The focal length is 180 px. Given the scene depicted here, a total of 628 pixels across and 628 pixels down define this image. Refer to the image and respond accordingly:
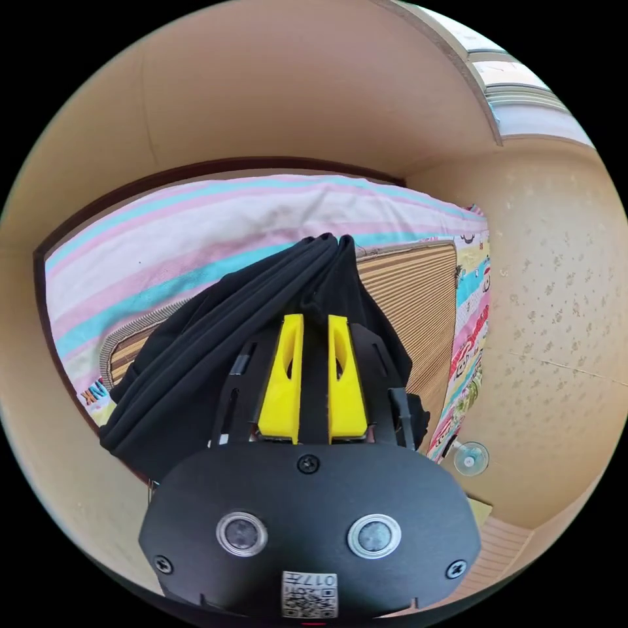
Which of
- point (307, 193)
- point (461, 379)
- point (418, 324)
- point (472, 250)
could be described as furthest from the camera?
point (461, 379)

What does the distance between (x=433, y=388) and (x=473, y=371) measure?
30.82 inches

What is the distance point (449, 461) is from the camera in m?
1.383

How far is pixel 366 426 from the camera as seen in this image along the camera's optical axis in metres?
0.062

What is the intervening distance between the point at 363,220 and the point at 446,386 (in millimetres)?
730

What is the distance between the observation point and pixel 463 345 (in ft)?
2.169

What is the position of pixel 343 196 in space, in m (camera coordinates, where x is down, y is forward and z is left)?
(-0.175, 0.227, -0.038)

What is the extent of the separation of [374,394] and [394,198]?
347mm

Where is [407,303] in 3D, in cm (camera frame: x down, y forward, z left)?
(-3.3, 34.8, -18.5)

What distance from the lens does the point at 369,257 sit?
0.885 feet

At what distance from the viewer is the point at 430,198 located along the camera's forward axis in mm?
367

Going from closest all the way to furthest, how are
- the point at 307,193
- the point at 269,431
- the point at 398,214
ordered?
the point at 269,431 → the point at 307,193 → the point at 398,214

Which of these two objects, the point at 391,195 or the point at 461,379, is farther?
the point at 461,379

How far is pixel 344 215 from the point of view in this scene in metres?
0.227

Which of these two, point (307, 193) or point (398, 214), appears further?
point (398, 214)

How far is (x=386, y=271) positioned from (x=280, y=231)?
194 millimetres

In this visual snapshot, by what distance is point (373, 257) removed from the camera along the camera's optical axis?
275 mm

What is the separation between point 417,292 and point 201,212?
1.304 feet

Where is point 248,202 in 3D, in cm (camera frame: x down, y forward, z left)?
(-12.8, 16.9, 7.4)

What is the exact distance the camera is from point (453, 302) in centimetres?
49.9

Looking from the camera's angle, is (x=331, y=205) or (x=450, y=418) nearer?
(x=331, y=205)

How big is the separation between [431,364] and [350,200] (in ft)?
1.550

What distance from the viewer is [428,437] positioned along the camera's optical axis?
673mm
